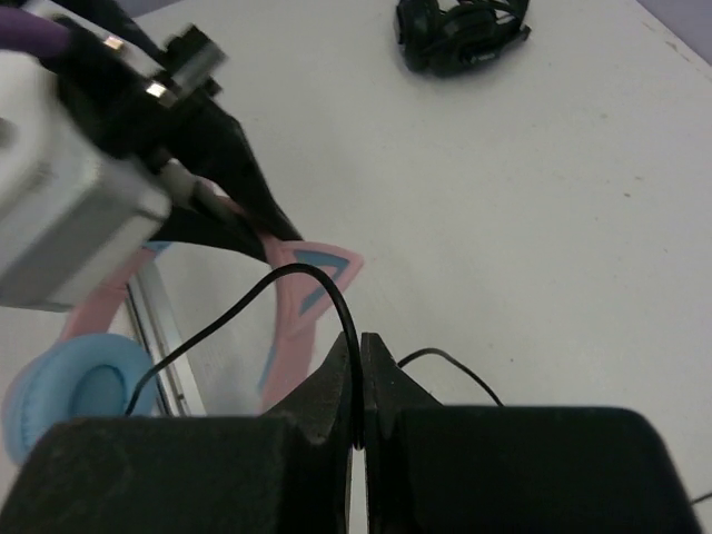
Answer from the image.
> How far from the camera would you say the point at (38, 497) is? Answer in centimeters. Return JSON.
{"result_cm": 3.0}
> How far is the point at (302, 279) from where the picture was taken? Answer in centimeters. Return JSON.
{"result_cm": 22.1}
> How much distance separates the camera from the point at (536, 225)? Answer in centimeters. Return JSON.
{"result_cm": 46.3}
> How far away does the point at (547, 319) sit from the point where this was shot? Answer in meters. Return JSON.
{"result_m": 0.424}
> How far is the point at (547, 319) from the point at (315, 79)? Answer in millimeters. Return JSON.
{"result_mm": 400}
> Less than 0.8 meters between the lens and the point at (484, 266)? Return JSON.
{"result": true}
